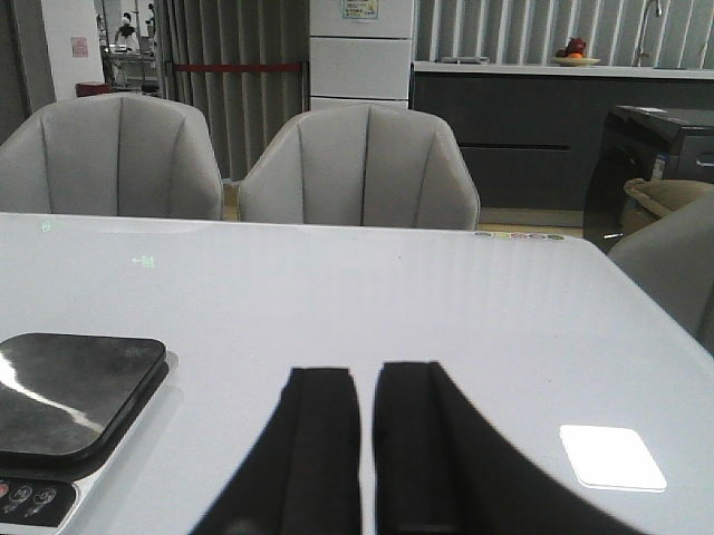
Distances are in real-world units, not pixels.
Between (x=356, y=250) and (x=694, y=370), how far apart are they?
43.1 cm

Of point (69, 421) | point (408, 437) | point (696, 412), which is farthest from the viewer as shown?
point (696, 412)

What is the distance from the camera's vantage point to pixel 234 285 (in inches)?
26.09

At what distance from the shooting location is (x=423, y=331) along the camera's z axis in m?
0.570

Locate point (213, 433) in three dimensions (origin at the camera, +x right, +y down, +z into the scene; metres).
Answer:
(-0.104, 0.133, 0.411)

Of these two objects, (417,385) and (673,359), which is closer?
(417,385)

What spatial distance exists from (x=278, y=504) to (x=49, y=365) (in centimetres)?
41.6

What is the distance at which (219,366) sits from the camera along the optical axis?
497 mm

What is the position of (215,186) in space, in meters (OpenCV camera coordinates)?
(-0.267, -0.131, 1.065)

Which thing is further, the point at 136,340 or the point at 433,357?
the point at 433,357

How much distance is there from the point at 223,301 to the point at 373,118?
2.134 feet

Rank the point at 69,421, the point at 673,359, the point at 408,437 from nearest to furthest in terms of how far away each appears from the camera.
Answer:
the point at 408,437, the point at 69,421, the point at 673,359

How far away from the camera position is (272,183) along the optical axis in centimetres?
110.0

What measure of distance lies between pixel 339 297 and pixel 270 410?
8.75 inches

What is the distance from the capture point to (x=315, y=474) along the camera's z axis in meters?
0.084

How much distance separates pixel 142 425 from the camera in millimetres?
415

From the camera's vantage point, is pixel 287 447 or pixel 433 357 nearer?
pixel 287 447

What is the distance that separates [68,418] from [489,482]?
0.361m

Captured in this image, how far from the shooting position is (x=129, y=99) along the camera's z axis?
3.822 ft

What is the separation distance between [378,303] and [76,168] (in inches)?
32.49

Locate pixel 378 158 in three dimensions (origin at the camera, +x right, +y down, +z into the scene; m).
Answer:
(0.052, -0.199, 1.138)

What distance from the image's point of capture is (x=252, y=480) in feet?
0.267

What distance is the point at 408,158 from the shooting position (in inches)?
43.69
